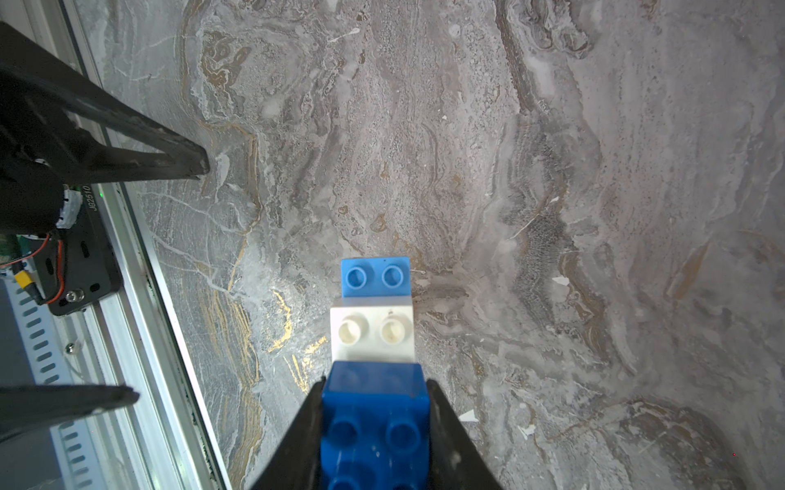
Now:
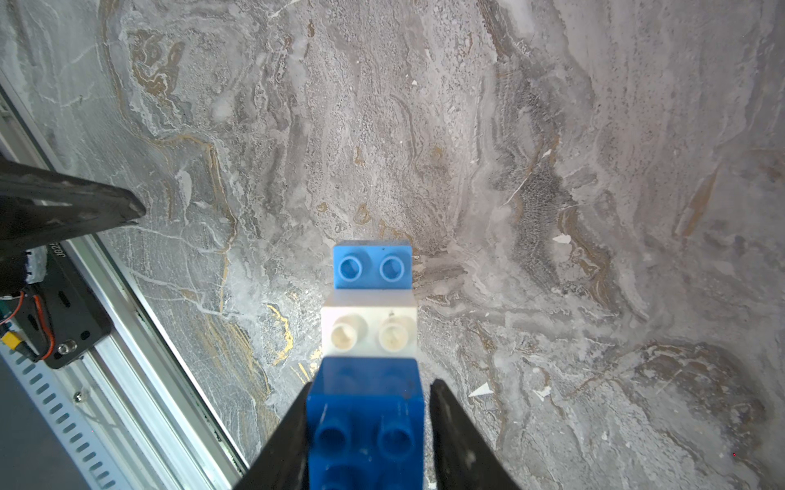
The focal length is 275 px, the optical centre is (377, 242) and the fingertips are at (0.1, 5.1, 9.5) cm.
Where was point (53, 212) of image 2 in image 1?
[135, 155]
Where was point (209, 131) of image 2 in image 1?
[255, 124]
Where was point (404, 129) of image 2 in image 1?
[429, 155]
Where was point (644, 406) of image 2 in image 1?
[626, 464]
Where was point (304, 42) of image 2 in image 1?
[355, 66]
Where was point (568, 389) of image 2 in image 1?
[552, 432]
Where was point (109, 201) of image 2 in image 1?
[187, 153]
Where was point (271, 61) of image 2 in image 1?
[323, 77]
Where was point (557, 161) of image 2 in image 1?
[563, 208]
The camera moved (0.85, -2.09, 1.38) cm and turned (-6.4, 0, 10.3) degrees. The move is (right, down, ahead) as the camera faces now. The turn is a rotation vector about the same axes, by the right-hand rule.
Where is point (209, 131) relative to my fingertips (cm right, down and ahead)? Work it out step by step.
Same point in image 1: (255, 124)
Lens distortion: small, but non-square pixels can throw off triangulation
Depth by eye ≈ 22.6 cm
Right of the camera ≈ -13.8 cm
Down from the camera ≈ -8.5 cm
Offset = (right, down, depth) − fingertips = (-13.8, -8.5, 22.6) − (0.1, 5.1, 9.5) = (-13.9, -13.6, 13.1) cm
Would the fingertips close on that exact spot? no
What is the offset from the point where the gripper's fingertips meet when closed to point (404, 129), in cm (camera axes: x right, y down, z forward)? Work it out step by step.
Same point in image 1: (429, 155)
Lens distortion: small, but non-square pixels can throw off triangulation
Depth by eye ≈ 21.3 cm
Right of the camera ≈ 2.1 cm
Down from the camera ≈ -8.1 cm
Offset = (right, down, depth) − fingertips = (2.1, -8.1, 21.3) − (0.1, 5.1, 9.5) = (2.0, -13.2, 11.8) cm
Would the fingertips close on that exact spot? no
